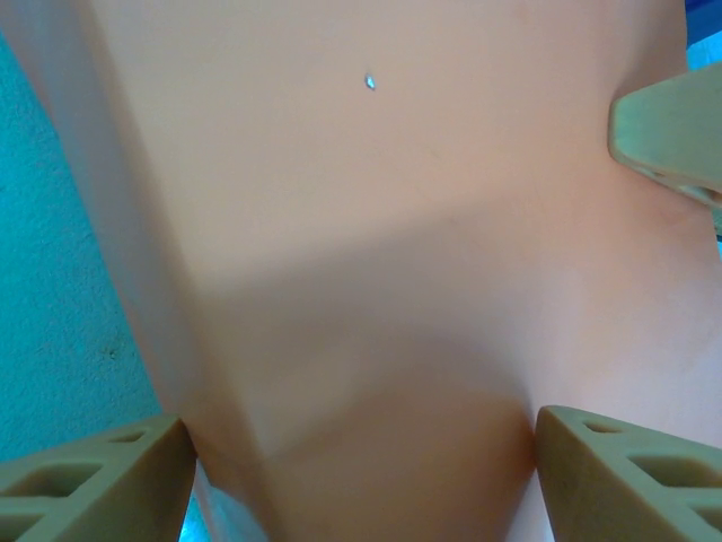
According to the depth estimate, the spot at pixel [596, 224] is 11 centimeters from the camera.
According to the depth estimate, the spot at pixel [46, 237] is 10 centimeters from the camera.
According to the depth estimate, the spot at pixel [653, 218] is 12 centimeters from the camera.
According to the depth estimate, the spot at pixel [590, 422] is 8 centimeters from the camera.
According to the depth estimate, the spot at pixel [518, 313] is 10 centimeters from the camera.
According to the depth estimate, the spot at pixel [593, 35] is 11 centimeters from the camera.
